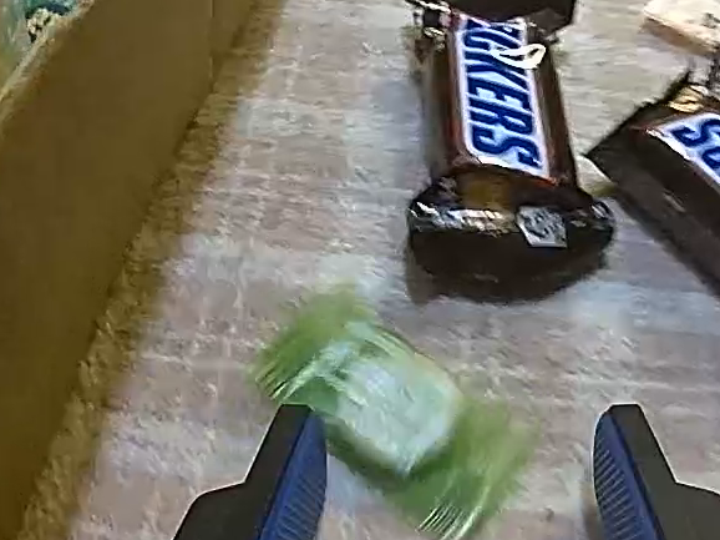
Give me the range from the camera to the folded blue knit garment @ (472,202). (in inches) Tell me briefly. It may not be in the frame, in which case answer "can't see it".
can't see it
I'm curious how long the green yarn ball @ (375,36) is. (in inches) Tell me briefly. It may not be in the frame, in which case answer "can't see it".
can't see it
At which pixel can you see a blurred green candy, and how far away, in inches? It may not be in the frame, in which case answer "can't see it".
(394,410), 5.0in
